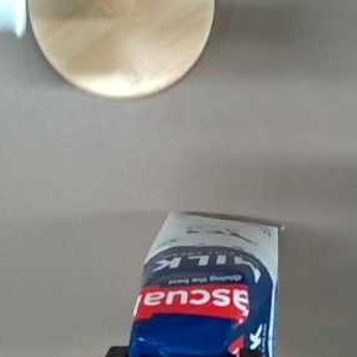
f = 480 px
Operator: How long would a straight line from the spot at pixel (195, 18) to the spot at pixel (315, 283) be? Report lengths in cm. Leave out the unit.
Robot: 20.8
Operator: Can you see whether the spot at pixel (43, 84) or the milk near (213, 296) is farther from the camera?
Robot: spot at pixel (43, 84)
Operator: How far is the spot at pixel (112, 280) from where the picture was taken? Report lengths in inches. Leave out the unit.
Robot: 14.3
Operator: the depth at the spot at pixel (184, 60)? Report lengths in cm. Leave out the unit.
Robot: 33.4
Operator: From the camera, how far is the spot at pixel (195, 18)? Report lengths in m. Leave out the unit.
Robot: 0.330
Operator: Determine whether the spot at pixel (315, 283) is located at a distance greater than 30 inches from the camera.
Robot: no
